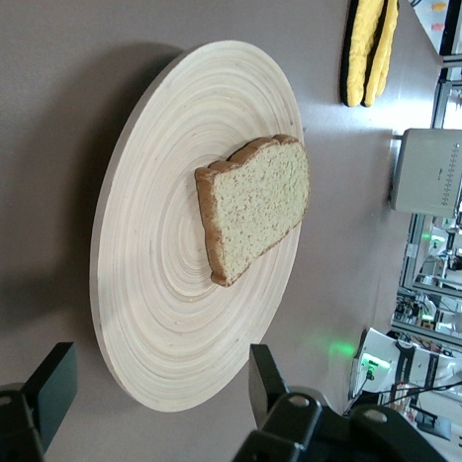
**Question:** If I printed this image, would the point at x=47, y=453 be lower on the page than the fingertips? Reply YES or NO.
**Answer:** YES.

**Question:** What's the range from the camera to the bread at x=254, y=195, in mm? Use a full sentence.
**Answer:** The bread at x=254, y=195 appears at a camera distance of 358 millimetres.

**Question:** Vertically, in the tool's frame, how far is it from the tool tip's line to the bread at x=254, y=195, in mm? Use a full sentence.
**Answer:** The gripper's vertical error to the bread at x=254, y=195, expressed in its own frame, is 76 millimetres up.

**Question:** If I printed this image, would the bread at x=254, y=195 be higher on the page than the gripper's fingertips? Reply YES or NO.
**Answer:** YES.

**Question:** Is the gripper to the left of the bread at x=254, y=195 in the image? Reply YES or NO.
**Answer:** YES

